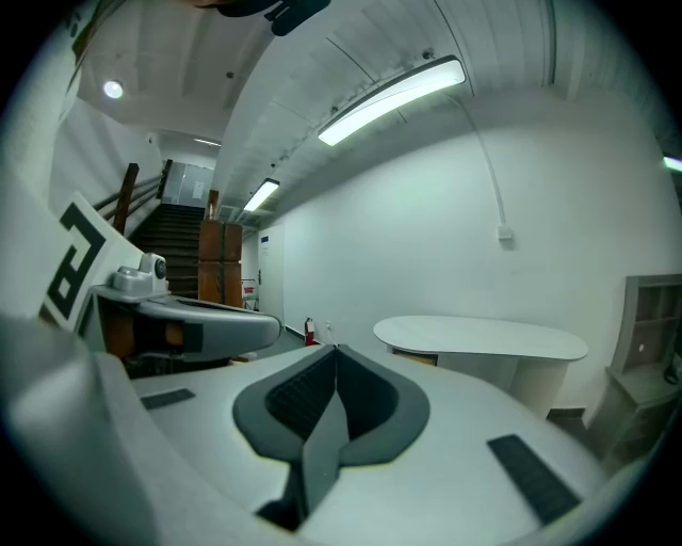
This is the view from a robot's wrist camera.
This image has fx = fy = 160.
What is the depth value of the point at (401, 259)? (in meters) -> About 1.343 m.
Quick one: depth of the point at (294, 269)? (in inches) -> About 101.1 in.
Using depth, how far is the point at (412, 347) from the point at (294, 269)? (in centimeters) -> About 222.0 cm.
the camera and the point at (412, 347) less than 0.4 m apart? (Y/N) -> N.
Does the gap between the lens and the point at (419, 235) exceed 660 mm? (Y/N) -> Y.
